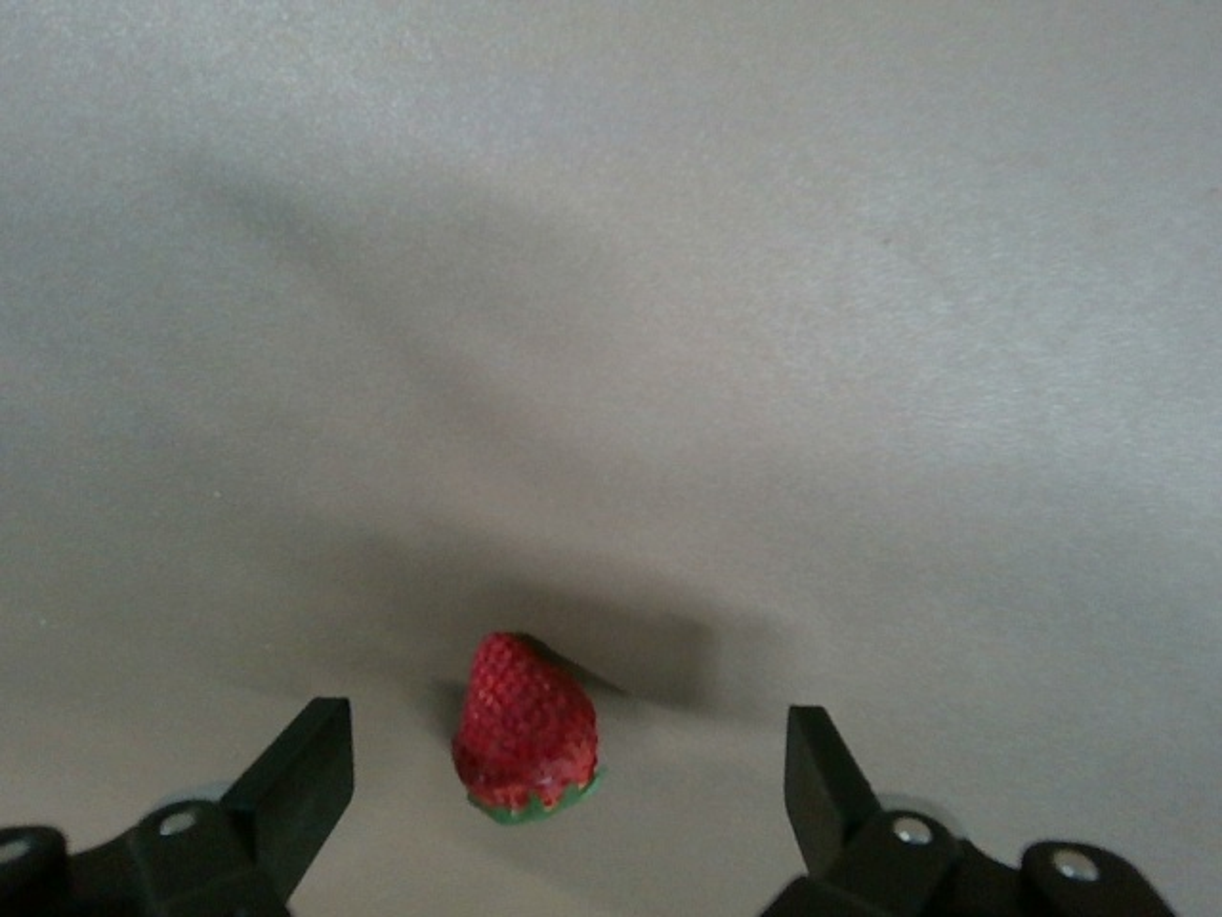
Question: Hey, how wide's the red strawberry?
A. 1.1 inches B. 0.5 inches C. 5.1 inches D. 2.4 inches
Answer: A

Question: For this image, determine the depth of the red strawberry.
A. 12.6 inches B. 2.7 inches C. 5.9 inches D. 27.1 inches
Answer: C

